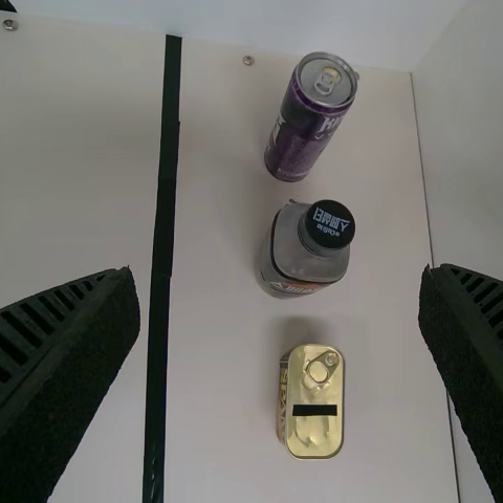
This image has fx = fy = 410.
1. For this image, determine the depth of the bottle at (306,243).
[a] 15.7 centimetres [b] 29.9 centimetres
b
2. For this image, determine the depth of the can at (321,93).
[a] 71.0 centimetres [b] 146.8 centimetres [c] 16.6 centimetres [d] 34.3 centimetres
d
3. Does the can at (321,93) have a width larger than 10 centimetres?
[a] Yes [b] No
b
